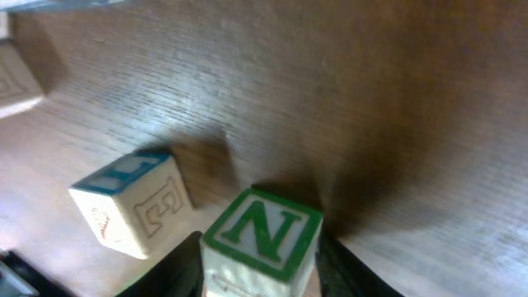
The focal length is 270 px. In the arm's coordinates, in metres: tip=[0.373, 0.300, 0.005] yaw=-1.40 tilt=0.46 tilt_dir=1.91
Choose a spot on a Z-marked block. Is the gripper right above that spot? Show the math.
Z-marked block: pixel (259, 243)
Spot straight below the gripper: (261, 245)
Gap right in the picture ≈ 0.004 m
Gap up in the picture ≈ 0.011 m
Picture right, in the arm's axes = (cos(yaw), sin(yaw)) = (cos(-1.40), sin(-1.40)) = (0.170, -0.985)
Picture up, in the arm's axes = (-sin(yaw), cos(yaw)) = (0.985, 0.170)
Move = gap right × picture right + gap up × picture up = 0.004 × (0.170, -0.985) + 0.011 × (0.985, 0.170) = (0.012, -0.002) m
Goal = tip + move = (0.373, 0.300) + (0.012, -0.002) = (0.385, 0.298) m
Distance to move = √(0.012² + (-0.002)²) = 0.012 m
Lined up (within 0.02 m)? 0.012 < 0.02, so yes
